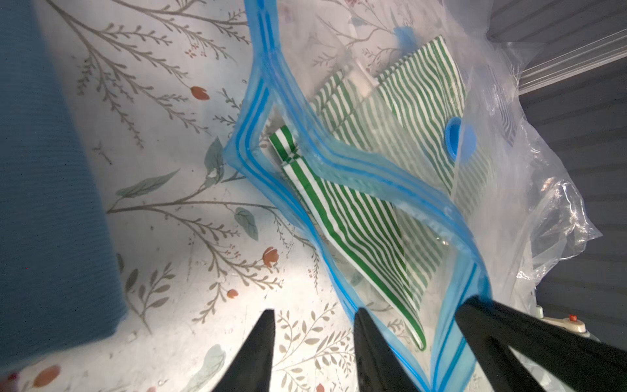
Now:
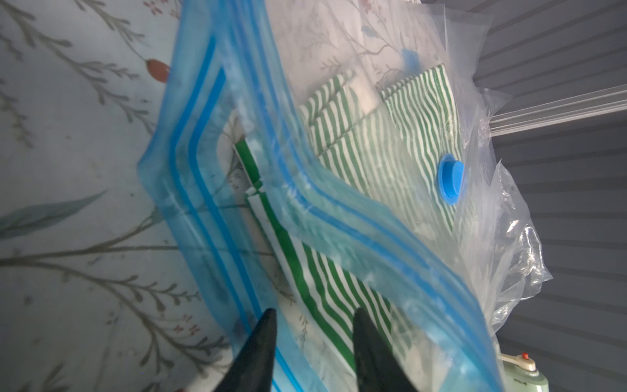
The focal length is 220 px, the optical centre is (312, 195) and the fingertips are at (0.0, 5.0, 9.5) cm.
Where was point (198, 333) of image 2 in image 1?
[240, 256]
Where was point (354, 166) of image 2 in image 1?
[358, 139]
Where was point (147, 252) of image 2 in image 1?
[204, 205]
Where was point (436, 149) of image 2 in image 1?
[441, 114]
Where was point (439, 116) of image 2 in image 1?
[441, 84]
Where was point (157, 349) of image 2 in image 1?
[217, 263]
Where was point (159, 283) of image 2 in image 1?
[213, 224]
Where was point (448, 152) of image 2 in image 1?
[455, 116]
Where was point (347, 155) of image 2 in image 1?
[351, 133]
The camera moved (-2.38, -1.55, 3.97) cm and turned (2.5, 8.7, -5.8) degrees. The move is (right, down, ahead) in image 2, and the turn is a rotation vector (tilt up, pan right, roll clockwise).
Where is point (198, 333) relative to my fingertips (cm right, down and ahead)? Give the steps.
Same point in image 1: (240, 256)
Lens distortion: small
Without the rotation = (240, 256) rotated by (-2.5, -8.7, 5.8) degrees = (193, 261)
Parallax in y = 261 − 333 = -72 px
Pixels from centre = 261 − 195 = 66 px
Depth = (focal length × move down − pixels from centre × move ahead) / parallax = (220 × (-1.55) − 66 × 3.97) / (-72) = (-341 − 262.02) / (-72) = -603.02 / (-72) = 8.4 cm
Right of the camera ≈ -4.4 cm
Down from the camera ≈ 4.9 cm
From the fingertips = (right, down, depth) − fingertips = (-4.4, 4.9, 8.4) − (0.0, 5.0, 9.5) = (-4.4, -0.1, -1.1) cm
Between the fingers? maybe
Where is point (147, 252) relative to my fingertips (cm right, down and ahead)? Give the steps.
Same point in image 1: (204, 205)
Lens distortion: small
Without the rotation = (204, 205) rotated by (-2.5, -8.7, 5.8) degrees = (158, 202)
Parallax in y = 202 − 252 = -50 px
Pixels from centre = 202 − 195 = 7 px
Depth = (focal length × move down − pixels from centre × move ahead) / parallax = (220 × (-1.55) − 7 × 3.97) / (-50) = (-341 − 27.79) / (-50) = -368.79 / (-50) = 7.4 cm
Right of the camera = (x − centre x) × depth / focal length = (147 − 312) × 7.4 / 220 = -5.5 cm
Down from the camera = (y − centre y) × depth / focal length = (252 − 195) × 7.4 / 220 = 1.9 cm
From the fingertips = (right, down, depth) − fingertips = (-5.5, 1.9, 7.4) − (0.0, 5.0, 9.5) = (-5.5, -3.1, -2.1) cm
Between the fingers? no
